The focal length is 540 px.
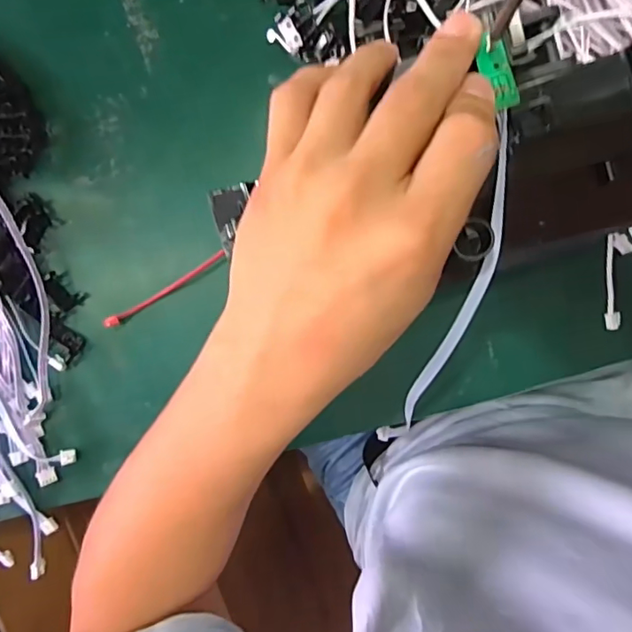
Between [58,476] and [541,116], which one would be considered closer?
[541,116]

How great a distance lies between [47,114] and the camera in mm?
370

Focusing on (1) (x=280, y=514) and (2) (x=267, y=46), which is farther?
(1) (x=280, y=514)

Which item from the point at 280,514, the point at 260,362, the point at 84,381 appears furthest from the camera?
the point at 280,514

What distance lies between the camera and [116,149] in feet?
1.206

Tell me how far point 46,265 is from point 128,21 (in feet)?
0.570

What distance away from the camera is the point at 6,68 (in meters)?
0.365

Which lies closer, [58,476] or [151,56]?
[151,56]

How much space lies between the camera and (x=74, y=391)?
0.395 meters

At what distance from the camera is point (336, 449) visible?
1.878ft

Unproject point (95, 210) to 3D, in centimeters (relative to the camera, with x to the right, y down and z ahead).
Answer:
(-15.2, -7.3, 37.2)

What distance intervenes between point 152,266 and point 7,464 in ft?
0.593

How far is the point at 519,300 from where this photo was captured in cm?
35.0

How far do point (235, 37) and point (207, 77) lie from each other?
0.031m

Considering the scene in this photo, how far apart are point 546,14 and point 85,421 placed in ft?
1.226

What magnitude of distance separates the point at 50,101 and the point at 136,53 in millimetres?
69

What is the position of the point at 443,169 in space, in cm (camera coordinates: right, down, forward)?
(3.8, -4.4, 16.3)

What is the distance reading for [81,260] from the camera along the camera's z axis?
0.385 metres

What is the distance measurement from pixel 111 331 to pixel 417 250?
0.287m

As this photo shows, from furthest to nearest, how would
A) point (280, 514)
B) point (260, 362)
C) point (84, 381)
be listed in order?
point (280, 514), point (84, 381), point (260, 362)

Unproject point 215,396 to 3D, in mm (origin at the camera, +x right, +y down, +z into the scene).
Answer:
(-41, 33, 220)

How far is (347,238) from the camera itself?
0.544 ft

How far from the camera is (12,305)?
379 millimetres
